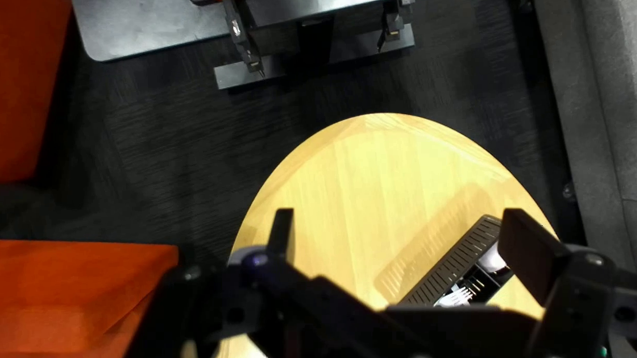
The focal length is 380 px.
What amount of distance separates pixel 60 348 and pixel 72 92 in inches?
33.58

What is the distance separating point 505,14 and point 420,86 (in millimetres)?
381

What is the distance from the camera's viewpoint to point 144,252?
1020 millimetres

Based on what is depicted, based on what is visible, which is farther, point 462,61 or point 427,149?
point 462,61

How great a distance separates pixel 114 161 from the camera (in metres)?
1.21

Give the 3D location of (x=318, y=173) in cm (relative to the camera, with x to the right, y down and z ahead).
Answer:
(0.0, -0.9, 68.7)

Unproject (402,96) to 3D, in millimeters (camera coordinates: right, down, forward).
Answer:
(278, -276, 1261)

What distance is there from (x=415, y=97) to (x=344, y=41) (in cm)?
29.7

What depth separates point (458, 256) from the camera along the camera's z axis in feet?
2.16

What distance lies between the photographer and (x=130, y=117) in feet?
3.95

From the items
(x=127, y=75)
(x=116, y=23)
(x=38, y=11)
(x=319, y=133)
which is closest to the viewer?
(x=116, y=23)

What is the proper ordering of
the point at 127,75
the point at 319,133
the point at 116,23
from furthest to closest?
the point at 127,75 > the point at 319,133 > the point at 116,23

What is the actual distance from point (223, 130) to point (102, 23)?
2.325ft

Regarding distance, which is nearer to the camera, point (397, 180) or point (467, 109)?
point (397, 180)

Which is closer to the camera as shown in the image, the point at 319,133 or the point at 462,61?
the point at 319,133

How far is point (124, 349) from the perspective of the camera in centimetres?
76.9

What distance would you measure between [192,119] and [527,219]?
3.908 feet

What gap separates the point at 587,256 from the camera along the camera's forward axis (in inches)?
4.51

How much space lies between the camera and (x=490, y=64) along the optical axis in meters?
1.28

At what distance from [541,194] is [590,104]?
0.34 metres

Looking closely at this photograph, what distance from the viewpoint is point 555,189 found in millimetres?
1293

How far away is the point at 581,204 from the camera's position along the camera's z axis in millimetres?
1216

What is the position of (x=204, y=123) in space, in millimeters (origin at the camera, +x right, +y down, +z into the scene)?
(-363, -176, 1215)
